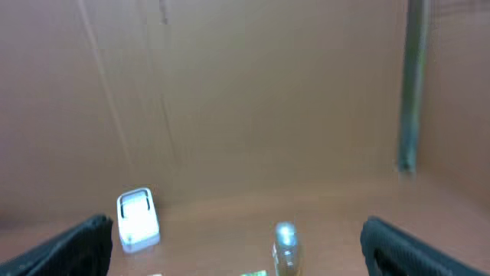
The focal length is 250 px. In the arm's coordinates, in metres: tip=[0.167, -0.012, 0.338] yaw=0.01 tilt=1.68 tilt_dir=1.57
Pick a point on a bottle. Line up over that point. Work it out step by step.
Bottle: at (285, 245)
Going straight down, the gripper lands: below the image
Offset right in the image ≈ 0.030 m
Offset up in the image ≈ 0.206 m
Image right, in the arm's axes = (cos(yaw), sin(yaw)) = (cos(0.01), sin(0.01)) = (1.000, 0.010)
Image up, in the arm's axes = (-sin(yaw), cos(yaw)) = (-0.010, 1.000)
Move = offset right × image right + offset up × image up = 0.030 × (1.000, 0.010) + 0.206 × (-0.010, 1.000) = (0.028, 0.206) m
Target = tip + move = (0.167, -0.012) + (0.028, 0.206) = (0.195, 0.194) m
Length of the move = √(0.028² + 0.206²) = 0.208 m
Lined up already (within 0.02 m)? 0.208 ≥ 0.02, so no
